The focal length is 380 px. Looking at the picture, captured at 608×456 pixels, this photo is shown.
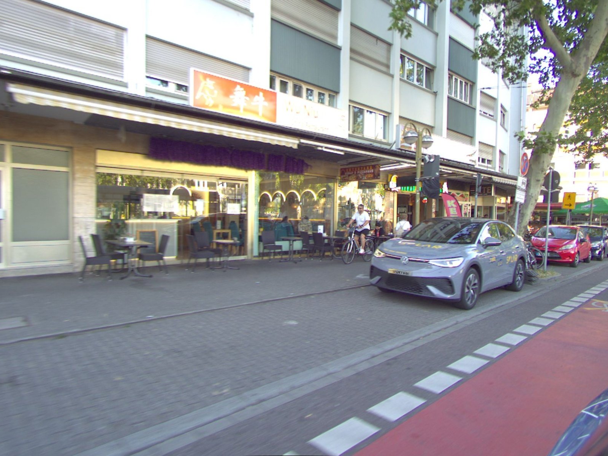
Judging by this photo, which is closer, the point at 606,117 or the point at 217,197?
the point at 217,197

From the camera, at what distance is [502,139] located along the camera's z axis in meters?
24.2

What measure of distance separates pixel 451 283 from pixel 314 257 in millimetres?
6148

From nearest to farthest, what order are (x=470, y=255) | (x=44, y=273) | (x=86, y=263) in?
(x=470, y=255)
(x=86, y=263)
(x=44, y=273)

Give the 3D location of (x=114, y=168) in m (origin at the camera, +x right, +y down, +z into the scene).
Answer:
(-4.47, -1.36, 8.73)

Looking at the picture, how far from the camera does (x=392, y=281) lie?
682 centimetres

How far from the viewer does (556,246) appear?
1383 centimetres

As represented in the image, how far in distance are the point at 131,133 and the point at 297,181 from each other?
8.05 m

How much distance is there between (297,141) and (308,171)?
10.4 ft

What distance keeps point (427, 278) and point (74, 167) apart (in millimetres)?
7684

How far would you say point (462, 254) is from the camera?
6.62 m

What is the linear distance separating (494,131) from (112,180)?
21.1 m

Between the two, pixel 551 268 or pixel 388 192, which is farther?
pixel 388 192

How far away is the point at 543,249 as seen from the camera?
14121 millimetres

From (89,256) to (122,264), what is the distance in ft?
4.09

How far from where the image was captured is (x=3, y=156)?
293 inches

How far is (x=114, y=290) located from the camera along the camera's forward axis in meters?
6.64

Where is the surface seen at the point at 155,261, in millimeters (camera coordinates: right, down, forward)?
(-3756, 820, 9397)

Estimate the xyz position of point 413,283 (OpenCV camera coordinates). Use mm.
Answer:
(1918, 933, 6734)

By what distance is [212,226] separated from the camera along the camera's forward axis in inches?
608

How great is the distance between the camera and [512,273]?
8.22 meters

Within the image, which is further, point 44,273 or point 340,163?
point 340,163

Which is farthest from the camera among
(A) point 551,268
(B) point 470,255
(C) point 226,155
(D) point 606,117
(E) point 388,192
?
(D) point 606,117
